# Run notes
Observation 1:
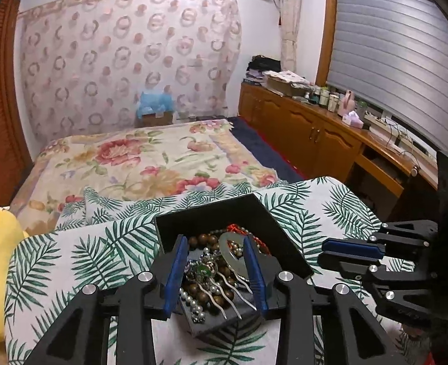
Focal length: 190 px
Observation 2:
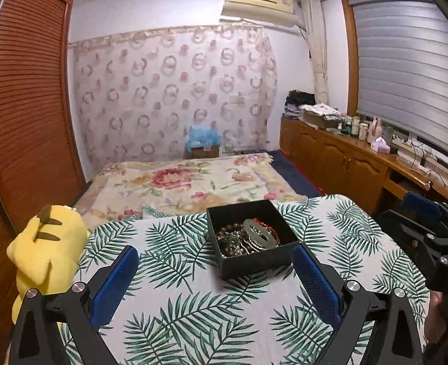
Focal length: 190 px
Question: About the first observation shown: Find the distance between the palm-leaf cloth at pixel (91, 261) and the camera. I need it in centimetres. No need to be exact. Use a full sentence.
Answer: The palm-leaf cloth at pixel (91, 261) lies at roughly 19cm from the camera.

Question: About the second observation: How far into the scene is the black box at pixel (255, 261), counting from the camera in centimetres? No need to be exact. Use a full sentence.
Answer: The black box at pixel (255, 261) is at a depth of 27cm.

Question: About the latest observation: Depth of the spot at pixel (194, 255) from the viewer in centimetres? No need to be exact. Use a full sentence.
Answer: Measured from the camera, the spot at pixel (194, 255) is 32cm away.

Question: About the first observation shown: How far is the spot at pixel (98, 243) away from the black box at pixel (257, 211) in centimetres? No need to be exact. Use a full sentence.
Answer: The real-world distance between the spot at pixel (98, 243) and the black box at pixel (257, 211) is approximately 22cm.

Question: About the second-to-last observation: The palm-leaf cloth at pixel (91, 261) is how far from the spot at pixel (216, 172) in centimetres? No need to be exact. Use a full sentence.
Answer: As the crow flies, the spot at pixel (216, 172) to the palm-leaf cloth at pixel (91, 261) is 71cm.

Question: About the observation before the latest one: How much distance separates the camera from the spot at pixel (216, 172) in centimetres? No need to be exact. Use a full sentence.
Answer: The depth of the spot at pixel (216, 172) is 87cm.

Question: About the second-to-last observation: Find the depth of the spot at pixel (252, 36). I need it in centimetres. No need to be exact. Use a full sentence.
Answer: From where the picture was taken, the spot at pixel (252, 36) is about 171cm away.

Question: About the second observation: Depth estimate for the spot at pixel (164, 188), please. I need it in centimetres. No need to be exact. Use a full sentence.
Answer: The distance from the camera to the spot at pixel (164, 188) is 111cm.

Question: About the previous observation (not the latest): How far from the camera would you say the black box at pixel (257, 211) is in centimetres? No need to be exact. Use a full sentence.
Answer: As far as I can tell, the black box at pixel (257, 211) is 24cm from the camera.

